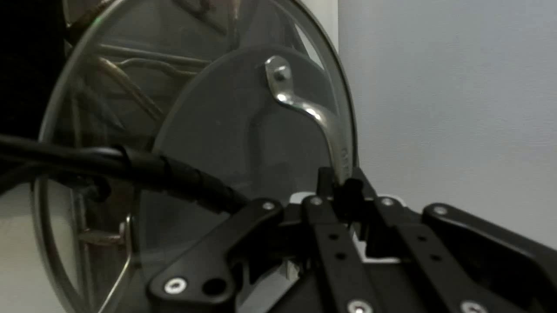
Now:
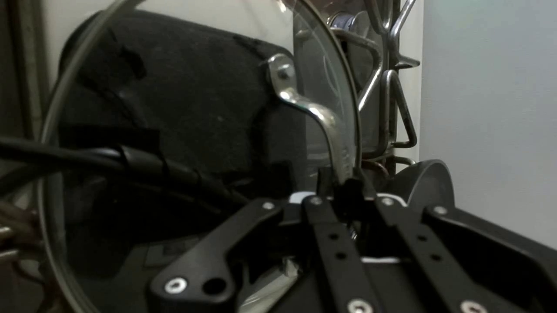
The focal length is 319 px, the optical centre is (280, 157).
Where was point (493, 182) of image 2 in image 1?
[428, 125]
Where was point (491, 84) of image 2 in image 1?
[418, 0]
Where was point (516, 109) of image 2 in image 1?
[448, 27]
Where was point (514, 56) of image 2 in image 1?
out of view
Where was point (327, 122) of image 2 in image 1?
moved
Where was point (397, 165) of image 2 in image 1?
hidden
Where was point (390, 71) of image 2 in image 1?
out of view
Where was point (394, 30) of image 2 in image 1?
out of view
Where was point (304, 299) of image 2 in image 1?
on the gripper
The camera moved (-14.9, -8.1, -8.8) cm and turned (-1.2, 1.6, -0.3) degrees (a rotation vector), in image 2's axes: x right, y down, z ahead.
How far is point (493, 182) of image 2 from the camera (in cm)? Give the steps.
In image 1: (428, 125)
Lens distortion: small
Without the rotation = (428, 125) rotated by (1.2, -1.6, 0.3) degrees = (418, 119)
Parallax in x = 418 - 493 = -75 px
Pixels from centre = 418 - 280 = 138 px
Depth = (focal length * move right - pixels from centre * move ahead) / parallax = (319 * (-14.9) - 138 * (-8.8)) / (-75) = (-4753.1 - (-1214.4)) / (-75) = -3538.7 / (-75) = 47.2 cm
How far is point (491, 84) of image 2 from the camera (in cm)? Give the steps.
In image 1: (418, 0)
Lens distortion: small
Without the rotation = (418, 0) rotated by (1.2, -1.6, 0.3) degrees = (410, -6)
Parallax in y = -6 - 84 = -90 px
Pixels from centre = -6 - 157 = -163 px
Depth = (focal length * move down - pixels from centre * move ahead) / parallax = (319 * (-8.1) - (-163) * (-8.8)) / (-90) = (-2583.9 - 1434.4) / (-90) = -4018.3 / (-90) = 44.6 cm
